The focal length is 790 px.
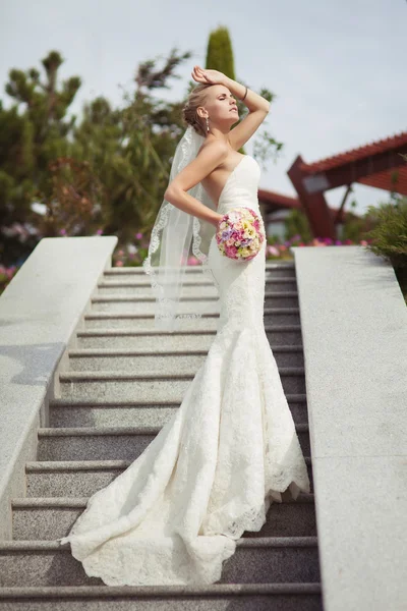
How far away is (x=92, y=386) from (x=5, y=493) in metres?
1.58

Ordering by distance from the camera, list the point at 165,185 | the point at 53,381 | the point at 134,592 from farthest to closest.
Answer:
1. the point at 165,185
2. the point at 53,381
3. the point at 134,592

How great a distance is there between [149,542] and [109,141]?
17.8m

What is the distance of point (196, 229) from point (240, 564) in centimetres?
198

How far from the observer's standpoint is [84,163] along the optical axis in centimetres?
1360

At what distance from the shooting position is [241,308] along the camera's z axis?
4.42m

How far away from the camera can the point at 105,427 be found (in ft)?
17.4

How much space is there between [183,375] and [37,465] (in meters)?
1.38

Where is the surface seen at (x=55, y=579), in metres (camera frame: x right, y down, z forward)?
(-0.78, 1.44, 4.14)

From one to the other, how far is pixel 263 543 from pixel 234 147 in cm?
228

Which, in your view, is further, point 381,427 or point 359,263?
point 359,263

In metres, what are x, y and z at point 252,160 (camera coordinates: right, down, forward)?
(0.28, -0.83, 4.49)

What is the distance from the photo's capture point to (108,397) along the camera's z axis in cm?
572

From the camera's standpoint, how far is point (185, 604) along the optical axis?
12.7 ft

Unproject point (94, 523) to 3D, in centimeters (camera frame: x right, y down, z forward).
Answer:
(-58, 116, 418)

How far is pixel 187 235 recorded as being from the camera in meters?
4.89

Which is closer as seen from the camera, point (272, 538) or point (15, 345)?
point (272, 538)

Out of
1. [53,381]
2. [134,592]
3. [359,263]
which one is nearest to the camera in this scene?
[134,592]

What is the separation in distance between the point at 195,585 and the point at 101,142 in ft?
59.8

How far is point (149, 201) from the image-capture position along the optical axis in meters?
19.1

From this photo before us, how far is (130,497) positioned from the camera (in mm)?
4262

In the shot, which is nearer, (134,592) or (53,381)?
(134,592)

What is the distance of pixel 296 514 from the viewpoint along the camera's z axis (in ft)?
14.2
